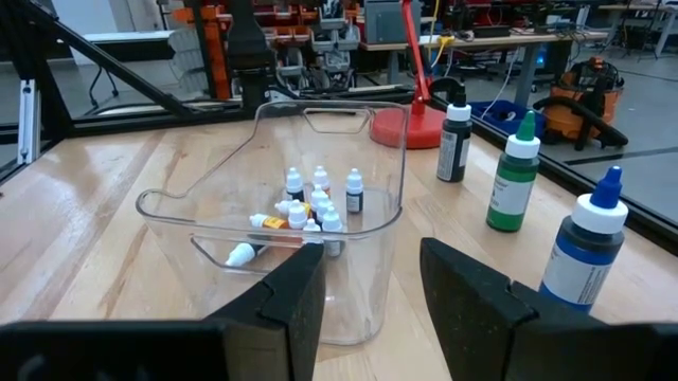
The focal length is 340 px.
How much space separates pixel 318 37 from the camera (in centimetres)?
181.5

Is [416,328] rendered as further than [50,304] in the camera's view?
No

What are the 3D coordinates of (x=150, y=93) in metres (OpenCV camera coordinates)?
(-0.337, -0.176, 0.609)

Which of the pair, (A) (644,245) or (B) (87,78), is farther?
(B) (87,78)

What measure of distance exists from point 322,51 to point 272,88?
1.225 m

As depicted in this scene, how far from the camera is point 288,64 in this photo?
185.2 centimetres

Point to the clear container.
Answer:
(317, 159)

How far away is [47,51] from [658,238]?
0.865 metres

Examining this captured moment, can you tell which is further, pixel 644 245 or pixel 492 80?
pixel 492 80

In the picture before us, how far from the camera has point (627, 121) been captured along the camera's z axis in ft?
8.132

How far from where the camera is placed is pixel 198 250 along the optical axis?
21.5cm

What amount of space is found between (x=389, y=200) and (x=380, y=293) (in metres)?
0.194

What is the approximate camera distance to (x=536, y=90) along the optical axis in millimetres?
2883

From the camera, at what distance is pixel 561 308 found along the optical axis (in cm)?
6.3

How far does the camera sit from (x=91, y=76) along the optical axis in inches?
131.64

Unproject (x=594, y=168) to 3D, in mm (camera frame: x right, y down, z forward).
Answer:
(1417, -127, 1886)

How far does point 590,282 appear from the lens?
228 millimetres

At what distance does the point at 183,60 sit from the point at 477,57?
267.6cm
